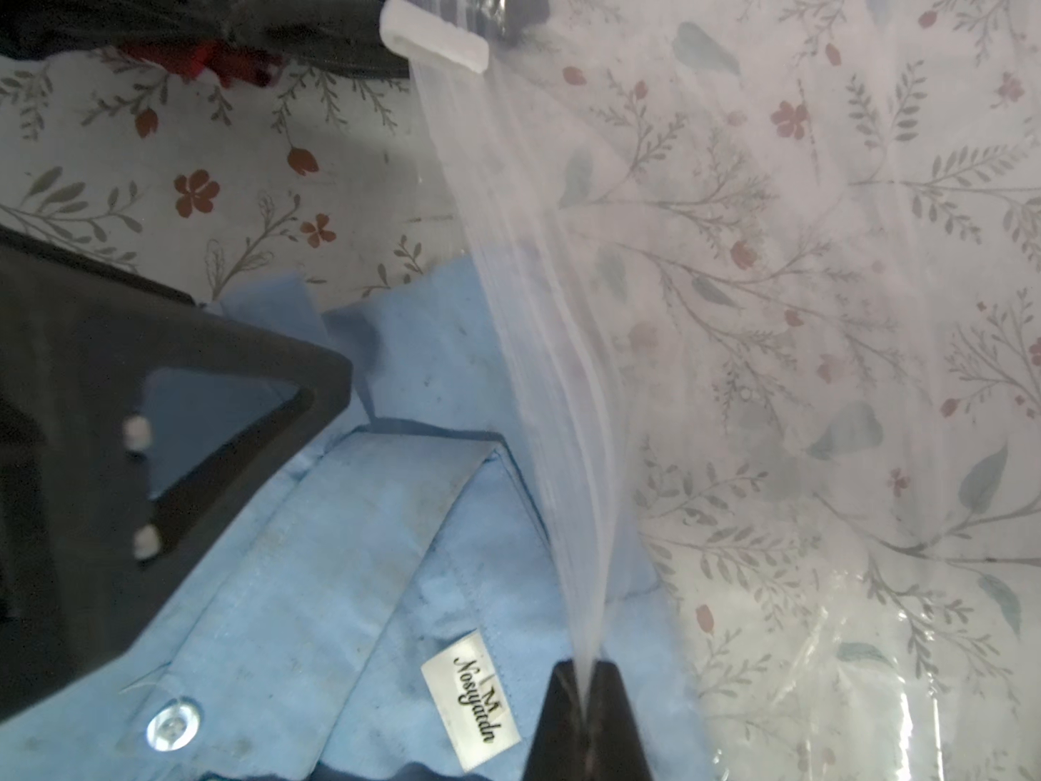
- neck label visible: True.
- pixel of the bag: (869, 371)
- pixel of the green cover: Not in frame.
